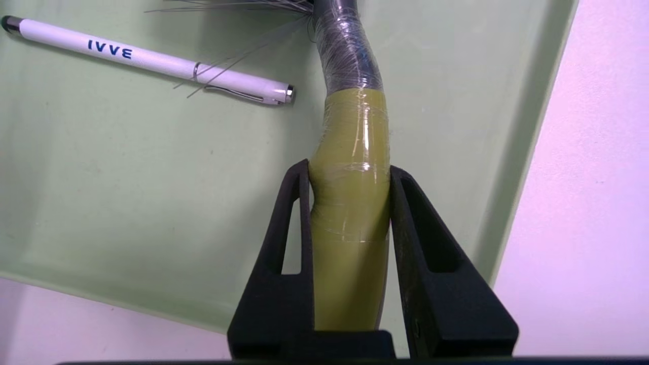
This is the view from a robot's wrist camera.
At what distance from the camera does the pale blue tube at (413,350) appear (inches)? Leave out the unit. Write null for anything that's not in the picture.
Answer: null
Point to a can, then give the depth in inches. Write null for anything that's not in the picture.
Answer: null
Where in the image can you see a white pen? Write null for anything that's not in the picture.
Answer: (147,60)
